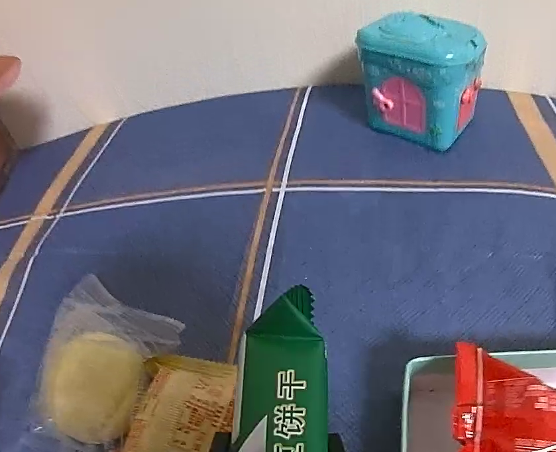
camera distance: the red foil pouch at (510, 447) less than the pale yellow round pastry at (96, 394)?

yes

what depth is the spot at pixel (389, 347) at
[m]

It's roughly 0.187 metres from the lens.

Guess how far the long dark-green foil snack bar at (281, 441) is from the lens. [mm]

92 millimetres, roughly.

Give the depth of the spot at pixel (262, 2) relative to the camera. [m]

The camera is 0.336 metres from the spot at pixel (262, 2).

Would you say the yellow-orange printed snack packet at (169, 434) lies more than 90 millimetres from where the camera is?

yes

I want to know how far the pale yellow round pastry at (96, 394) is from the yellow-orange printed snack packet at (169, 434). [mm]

That's roughly 48 millimetres.

